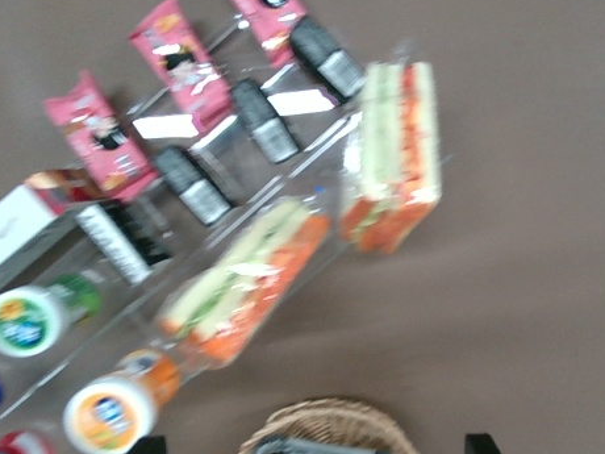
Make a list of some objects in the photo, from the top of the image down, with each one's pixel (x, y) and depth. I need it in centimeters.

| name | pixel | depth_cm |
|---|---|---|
| black packaged item | [316, 49] | 40.5 |
| black packaged item | [255, 112] | 41.0 |
| pink snack packet | [87, 121] | 48.1 |
| black packaged item | [183, 174] | 41.5 |
| wrapped sandwich | [392, 180] | 31.6 |
| black packaged item | [119, 233] | 42.0 |
| wrapped sandwich | [220, 309] | 33.3 |

